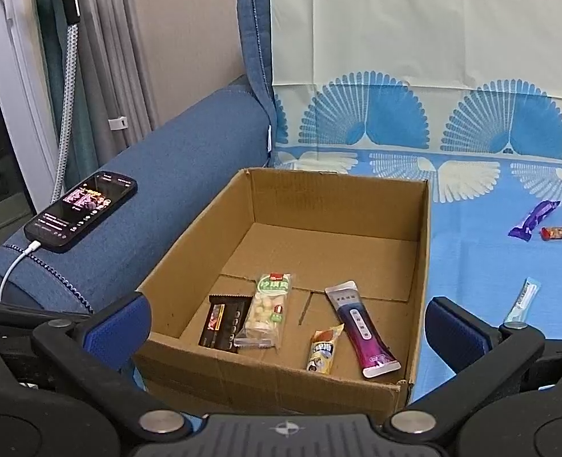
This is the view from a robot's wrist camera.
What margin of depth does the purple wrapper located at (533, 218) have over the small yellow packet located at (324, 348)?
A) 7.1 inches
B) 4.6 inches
A) 7.1 inches

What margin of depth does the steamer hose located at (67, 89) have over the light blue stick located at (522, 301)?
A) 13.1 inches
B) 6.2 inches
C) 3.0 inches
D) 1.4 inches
A) 13.1 inches

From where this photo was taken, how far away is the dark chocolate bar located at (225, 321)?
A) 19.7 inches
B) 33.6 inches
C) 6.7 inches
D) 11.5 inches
A) 19.7 inches

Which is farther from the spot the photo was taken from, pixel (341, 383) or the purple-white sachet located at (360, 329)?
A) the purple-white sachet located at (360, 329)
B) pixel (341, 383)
A) the purple-white sachet located at (360, 329)

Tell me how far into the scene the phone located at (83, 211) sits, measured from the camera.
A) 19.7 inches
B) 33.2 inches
A) 19.7 inches

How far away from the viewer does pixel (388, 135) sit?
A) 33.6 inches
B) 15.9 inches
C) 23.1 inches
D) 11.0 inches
A) 33.6 inches

